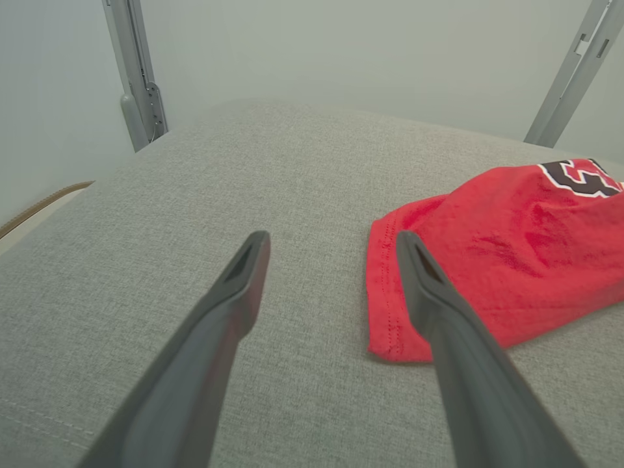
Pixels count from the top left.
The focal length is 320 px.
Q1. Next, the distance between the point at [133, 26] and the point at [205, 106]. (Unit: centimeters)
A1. 23.7 centimetres

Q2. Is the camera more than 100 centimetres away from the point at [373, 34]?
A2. no

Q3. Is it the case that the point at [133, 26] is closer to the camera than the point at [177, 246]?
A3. no

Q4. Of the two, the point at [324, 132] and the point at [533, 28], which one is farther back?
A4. the point at [533, 28]

